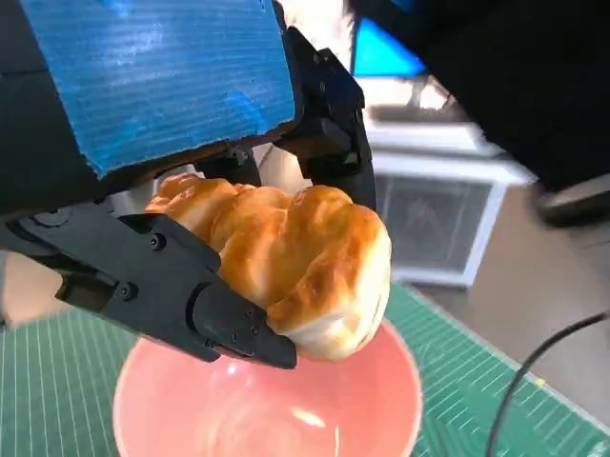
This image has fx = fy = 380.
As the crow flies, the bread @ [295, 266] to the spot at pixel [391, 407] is 199 millimeters.
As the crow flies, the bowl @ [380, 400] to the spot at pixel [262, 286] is 212 millimeters.
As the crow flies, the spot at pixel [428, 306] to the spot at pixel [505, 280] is 1391 millimeters.
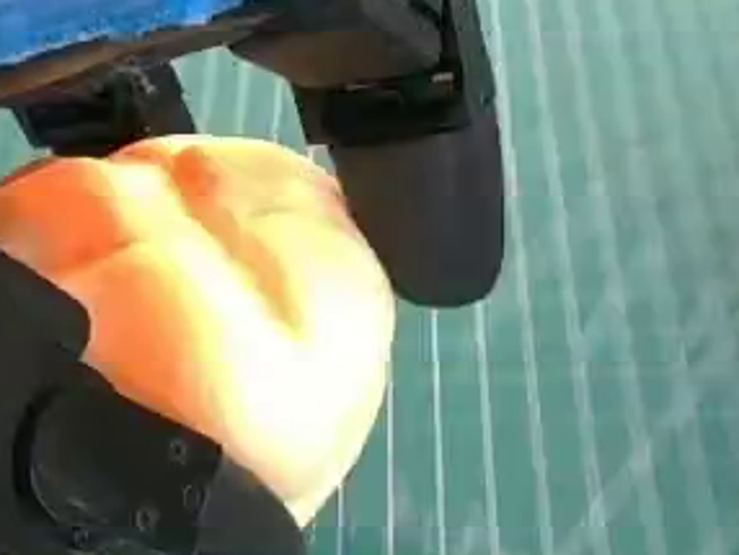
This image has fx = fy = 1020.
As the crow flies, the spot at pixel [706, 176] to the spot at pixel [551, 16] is 66 millimeters.
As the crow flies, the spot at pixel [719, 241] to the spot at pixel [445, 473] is 80 millimeters.
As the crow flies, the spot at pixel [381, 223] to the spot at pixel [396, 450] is 71 millimeters.
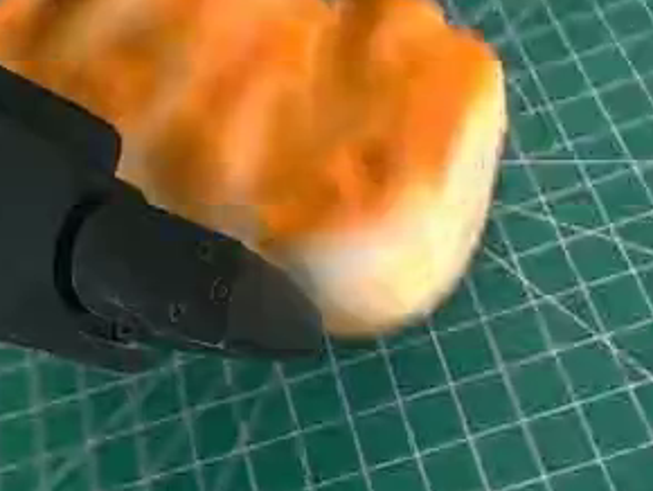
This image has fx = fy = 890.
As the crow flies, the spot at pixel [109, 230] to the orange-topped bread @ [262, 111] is 45 millimeters.
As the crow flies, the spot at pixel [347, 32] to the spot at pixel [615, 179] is 67 millimeters.
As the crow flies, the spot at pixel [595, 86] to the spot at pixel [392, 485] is 89 millimeters.
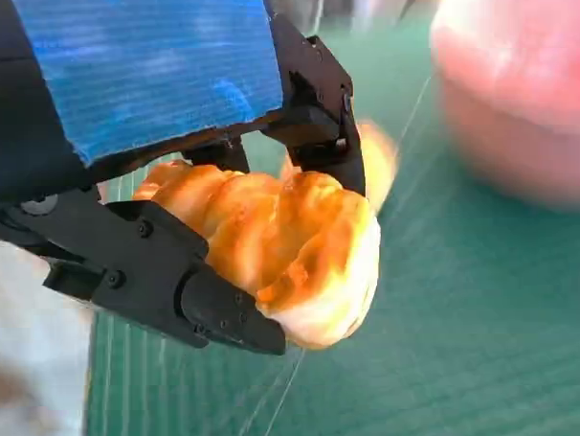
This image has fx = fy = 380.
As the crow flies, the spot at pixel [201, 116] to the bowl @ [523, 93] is 179 millimeters.
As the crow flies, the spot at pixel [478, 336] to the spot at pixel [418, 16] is 401 millimeters.
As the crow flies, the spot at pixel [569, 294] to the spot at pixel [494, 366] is 68 millimeters.
